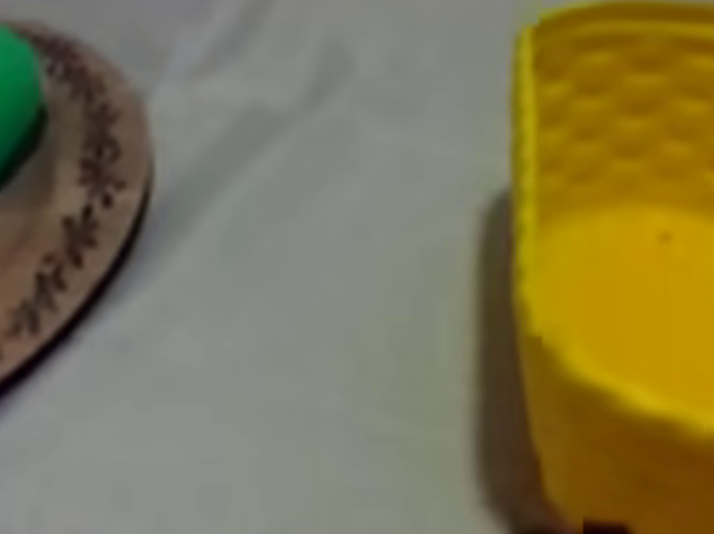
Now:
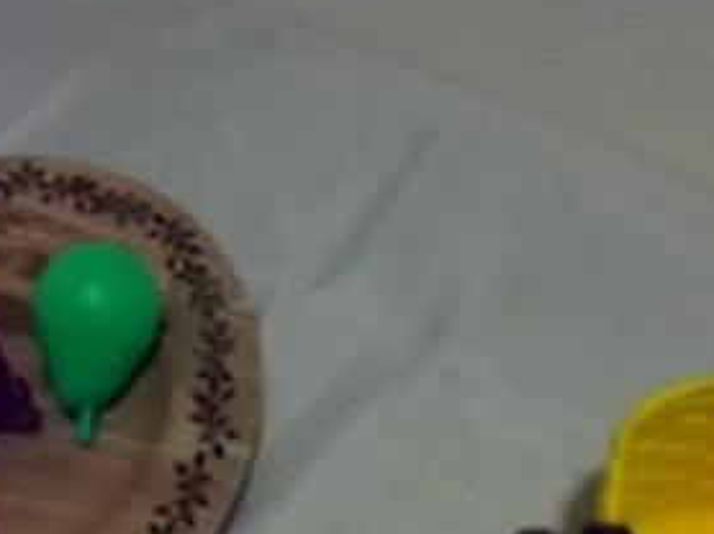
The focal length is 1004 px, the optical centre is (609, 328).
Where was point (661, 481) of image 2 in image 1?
[577, 157]
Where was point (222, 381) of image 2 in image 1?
[107, 146]
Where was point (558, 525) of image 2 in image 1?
[475, 236]
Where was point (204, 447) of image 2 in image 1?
[91, 201]
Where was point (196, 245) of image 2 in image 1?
[75, 53]
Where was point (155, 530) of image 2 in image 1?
[42, 277]
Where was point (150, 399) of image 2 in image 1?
[34, 176]
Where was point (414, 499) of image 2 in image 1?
[319, 223]
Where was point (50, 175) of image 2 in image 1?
out of view
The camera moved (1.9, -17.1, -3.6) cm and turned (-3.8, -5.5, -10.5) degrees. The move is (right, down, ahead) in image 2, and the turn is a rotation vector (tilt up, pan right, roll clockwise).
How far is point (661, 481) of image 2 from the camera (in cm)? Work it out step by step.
In image 1: (577, 157)
Lens distortion: small
With the camera's turn undone = (577, 157) rotated by (3.8, 5.5, 10.5) degrees = (712, 93)
Parallax in y = 93 - 481 = -388 px
Pixels from centre = 93 - 328 = -235 px
Depth = (focal length * move down - pixels from centre * move ahead) / parallax = (1004 * (-17.1) - (-235) * (-3.6)) / (-388) = (-17168.4 - 846) / (-388) = -18014.4 / (-388) = 46.4 cm
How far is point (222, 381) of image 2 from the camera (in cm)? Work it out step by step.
In image 1: (107, 146)
Lens distortion: too large to triangulate
Depth by eye: about 45.2 cm
